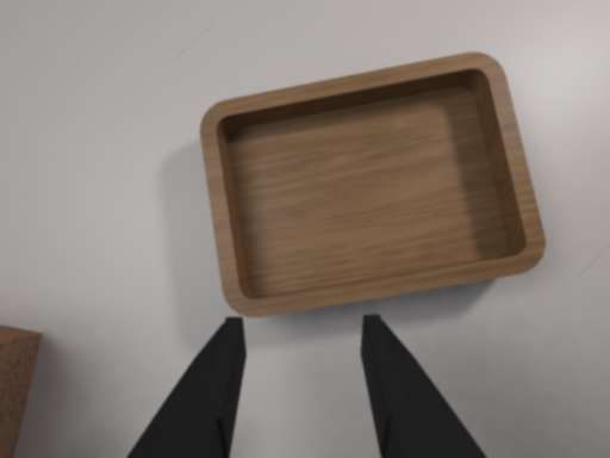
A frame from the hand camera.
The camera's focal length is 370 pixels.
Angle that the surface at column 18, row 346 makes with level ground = 90 deg
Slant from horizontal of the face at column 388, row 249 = 0 deg
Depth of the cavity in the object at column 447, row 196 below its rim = 1.6 cm
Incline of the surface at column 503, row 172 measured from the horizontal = 90 deg
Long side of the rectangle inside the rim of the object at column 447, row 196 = 11.7 cm
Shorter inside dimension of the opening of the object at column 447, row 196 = 8.0 cm
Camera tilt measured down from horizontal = 83 deg
